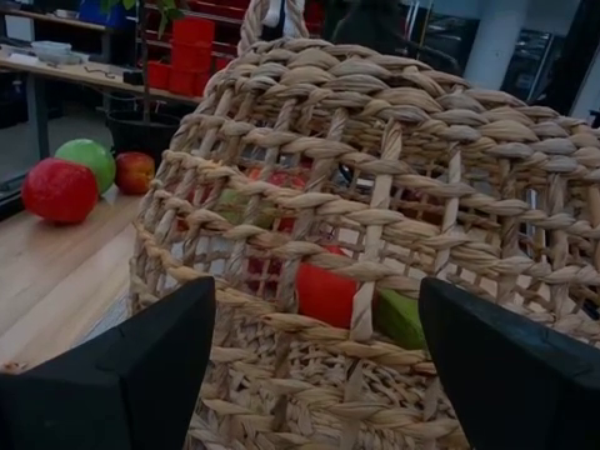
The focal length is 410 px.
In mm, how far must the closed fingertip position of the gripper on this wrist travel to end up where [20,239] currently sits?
456

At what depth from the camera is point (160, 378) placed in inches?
2.76

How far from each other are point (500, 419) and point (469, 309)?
2.1 cm

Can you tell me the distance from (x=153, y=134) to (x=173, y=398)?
62.5 cm

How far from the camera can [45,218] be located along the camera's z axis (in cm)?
46.7

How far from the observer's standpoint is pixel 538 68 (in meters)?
4.438

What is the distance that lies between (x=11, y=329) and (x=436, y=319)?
35.1 cm

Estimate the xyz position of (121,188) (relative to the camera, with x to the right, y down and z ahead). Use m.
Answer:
(-0.271, -0.056, 0.605)

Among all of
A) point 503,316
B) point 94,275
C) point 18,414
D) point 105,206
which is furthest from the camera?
point 105,206

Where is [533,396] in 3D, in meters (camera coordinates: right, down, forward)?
(0.038, 0.028, 0.066)

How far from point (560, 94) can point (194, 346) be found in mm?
717

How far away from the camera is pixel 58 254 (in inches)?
16.83

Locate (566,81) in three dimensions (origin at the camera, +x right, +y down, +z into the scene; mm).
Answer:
(405, -217, 623)

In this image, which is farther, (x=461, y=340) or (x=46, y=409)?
(x=461, y=340)

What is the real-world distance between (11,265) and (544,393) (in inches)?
18.23

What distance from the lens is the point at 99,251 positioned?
17.74 inches

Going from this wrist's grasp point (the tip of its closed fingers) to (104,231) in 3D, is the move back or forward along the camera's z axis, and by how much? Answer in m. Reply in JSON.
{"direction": "forward", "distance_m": 0.382}

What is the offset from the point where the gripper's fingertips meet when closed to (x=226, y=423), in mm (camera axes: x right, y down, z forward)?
(-37, 62, 56)

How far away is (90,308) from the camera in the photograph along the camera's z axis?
0.361m

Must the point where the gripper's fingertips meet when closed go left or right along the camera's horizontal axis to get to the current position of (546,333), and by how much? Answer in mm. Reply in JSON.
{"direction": "right", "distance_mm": 38}

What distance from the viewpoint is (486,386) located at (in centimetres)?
7.9

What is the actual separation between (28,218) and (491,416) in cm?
55.3

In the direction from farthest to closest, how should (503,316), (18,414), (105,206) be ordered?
(105,206) > (503,316) > (18,414)

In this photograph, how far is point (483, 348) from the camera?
79 millimetres

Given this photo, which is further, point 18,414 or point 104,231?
point 104,231

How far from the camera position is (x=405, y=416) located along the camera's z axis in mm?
145

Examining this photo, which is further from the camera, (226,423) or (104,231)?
(104,231)
